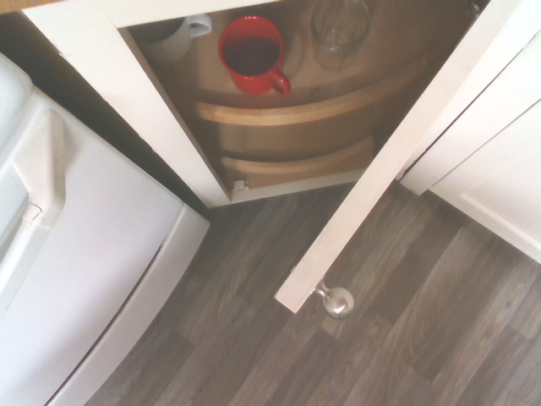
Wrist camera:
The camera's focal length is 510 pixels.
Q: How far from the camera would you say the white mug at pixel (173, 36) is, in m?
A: 0.737 metres
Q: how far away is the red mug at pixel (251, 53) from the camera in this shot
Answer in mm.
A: 745 millimetres
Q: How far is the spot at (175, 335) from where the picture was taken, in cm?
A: 113.8 centimetres
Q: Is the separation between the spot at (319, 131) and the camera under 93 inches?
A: yes
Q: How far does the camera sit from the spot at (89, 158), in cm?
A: 54.7 centimetres
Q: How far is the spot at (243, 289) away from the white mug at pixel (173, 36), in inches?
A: 23.9 inches
